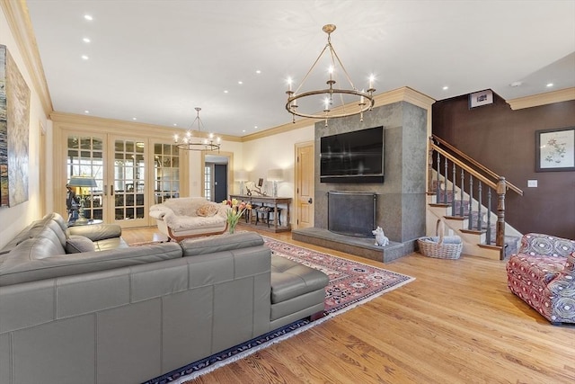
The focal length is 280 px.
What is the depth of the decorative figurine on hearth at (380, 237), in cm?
429.3
